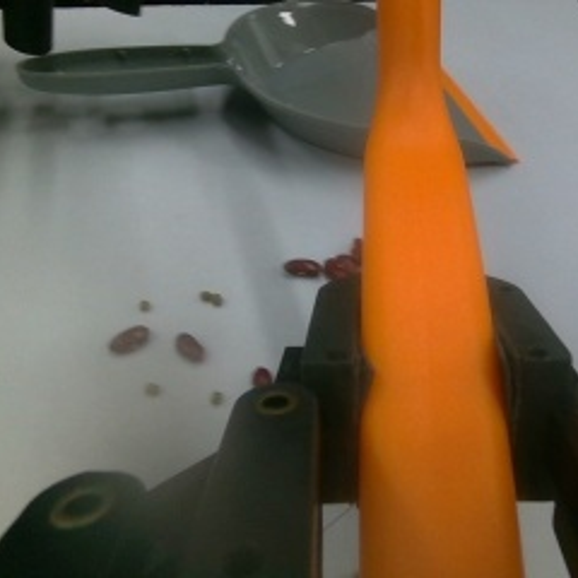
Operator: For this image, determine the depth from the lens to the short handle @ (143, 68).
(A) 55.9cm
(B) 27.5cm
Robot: B
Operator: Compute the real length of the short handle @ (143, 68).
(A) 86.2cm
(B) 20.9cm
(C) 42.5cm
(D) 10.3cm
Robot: D
